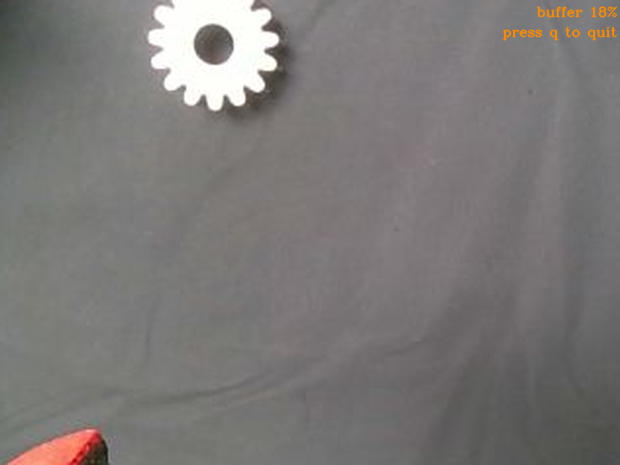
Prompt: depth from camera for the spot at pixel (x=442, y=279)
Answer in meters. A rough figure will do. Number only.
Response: 0.35

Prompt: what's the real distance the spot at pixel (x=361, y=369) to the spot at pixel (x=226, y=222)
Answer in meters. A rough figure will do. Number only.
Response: 0.09

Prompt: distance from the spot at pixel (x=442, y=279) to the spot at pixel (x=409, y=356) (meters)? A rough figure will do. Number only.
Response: 0.04

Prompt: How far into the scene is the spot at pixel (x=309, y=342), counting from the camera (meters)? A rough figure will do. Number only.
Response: 0.36

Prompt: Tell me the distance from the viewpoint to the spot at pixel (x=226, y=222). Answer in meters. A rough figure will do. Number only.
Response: 0.35

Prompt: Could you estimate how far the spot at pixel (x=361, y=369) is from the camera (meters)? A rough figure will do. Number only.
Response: 0.36

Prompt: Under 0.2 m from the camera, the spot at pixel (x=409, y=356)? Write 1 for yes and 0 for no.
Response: 0

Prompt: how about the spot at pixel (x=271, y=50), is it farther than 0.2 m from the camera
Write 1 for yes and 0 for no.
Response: 1

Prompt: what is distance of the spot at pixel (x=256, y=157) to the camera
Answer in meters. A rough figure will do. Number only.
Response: 0.35

